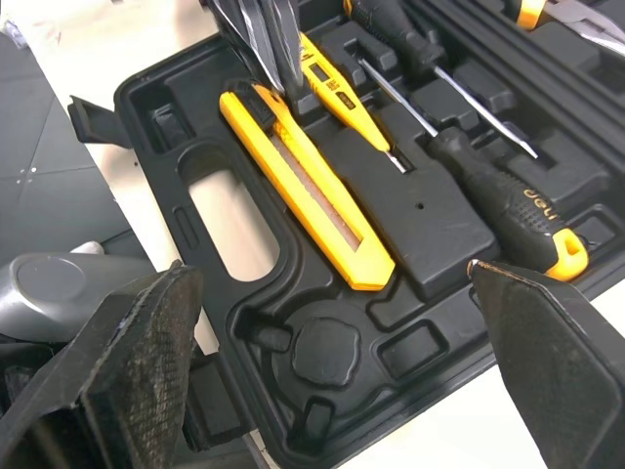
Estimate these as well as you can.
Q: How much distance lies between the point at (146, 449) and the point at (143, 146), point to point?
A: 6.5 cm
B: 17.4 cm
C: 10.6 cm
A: B
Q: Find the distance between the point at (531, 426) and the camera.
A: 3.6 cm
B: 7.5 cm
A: B
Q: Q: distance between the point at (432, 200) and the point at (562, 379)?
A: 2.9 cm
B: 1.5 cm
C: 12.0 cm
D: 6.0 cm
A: C
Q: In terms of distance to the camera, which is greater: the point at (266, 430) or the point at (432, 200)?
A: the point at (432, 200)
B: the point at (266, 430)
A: A
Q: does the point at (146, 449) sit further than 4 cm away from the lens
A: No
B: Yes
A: B
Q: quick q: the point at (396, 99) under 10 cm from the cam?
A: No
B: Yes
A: A
